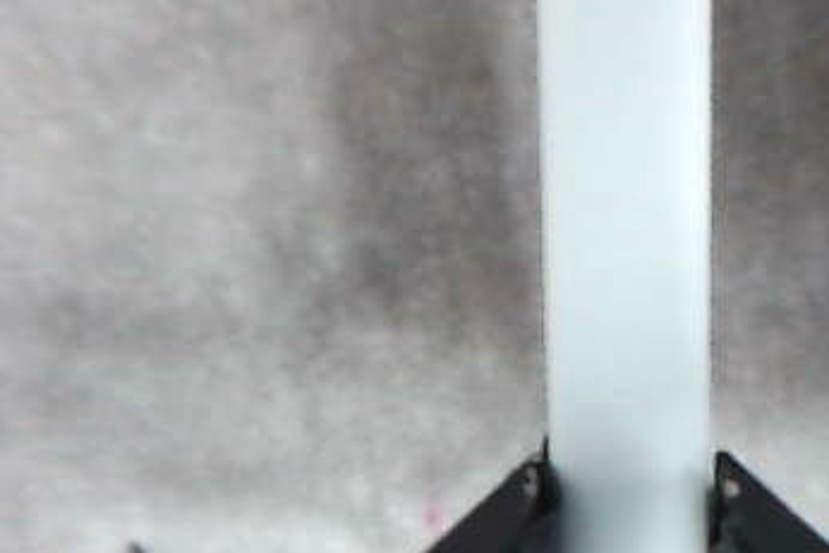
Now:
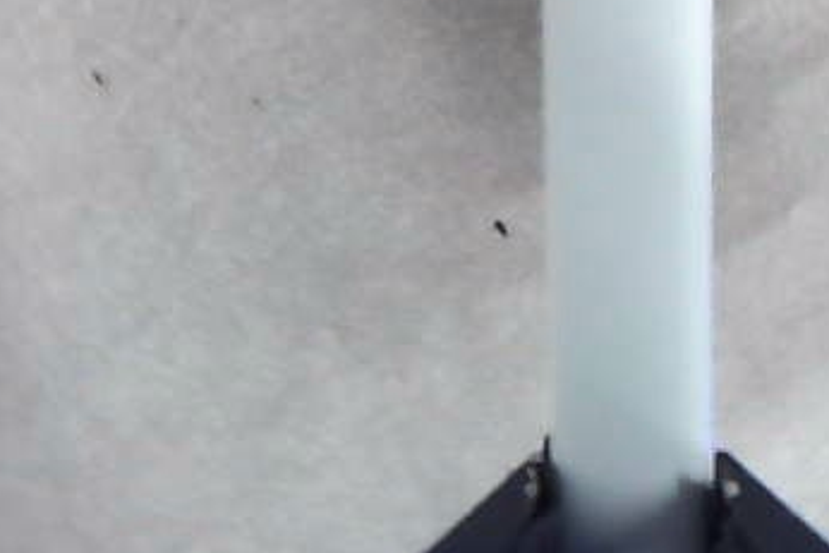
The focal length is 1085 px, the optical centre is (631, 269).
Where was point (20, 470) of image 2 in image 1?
out of view
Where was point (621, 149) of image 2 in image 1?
moved
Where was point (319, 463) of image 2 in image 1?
out of view
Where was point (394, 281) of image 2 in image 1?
out of view
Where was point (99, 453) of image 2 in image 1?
out of view
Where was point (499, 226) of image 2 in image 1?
[140, 550]
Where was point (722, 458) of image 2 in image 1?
on the gripper
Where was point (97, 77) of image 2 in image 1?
out of view
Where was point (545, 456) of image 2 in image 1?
on the gripper
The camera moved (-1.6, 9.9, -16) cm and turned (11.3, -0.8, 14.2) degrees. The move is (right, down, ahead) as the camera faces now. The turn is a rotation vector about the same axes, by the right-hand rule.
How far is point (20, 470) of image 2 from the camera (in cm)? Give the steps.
Match in image 1: out of view, so can't triangulate
Estimated depth ≈ 30.0 cm
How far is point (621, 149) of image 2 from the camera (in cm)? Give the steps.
Match in image 1: it moved, so can't triangulate
Estimated depth ≈ 10.9 cm
